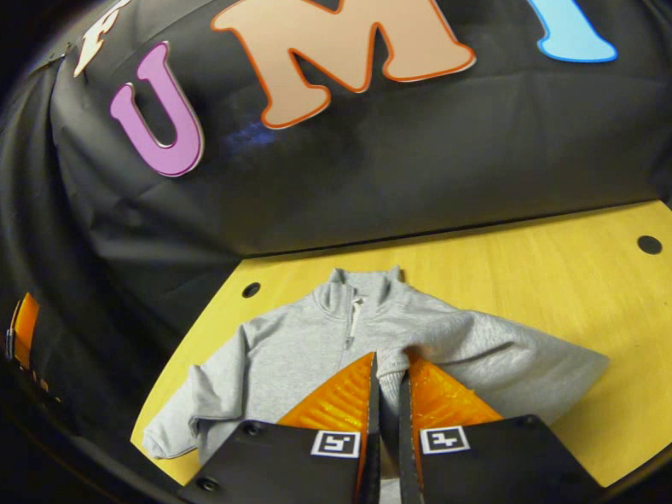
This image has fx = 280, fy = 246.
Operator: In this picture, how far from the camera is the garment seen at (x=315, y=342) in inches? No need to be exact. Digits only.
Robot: 17
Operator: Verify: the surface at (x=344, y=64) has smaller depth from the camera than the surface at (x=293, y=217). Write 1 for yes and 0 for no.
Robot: 1
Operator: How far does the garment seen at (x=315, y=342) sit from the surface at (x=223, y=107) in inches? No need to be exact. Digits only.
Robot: 19
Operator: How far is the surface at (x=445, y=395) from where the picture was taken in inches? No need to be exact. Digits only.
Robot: 3
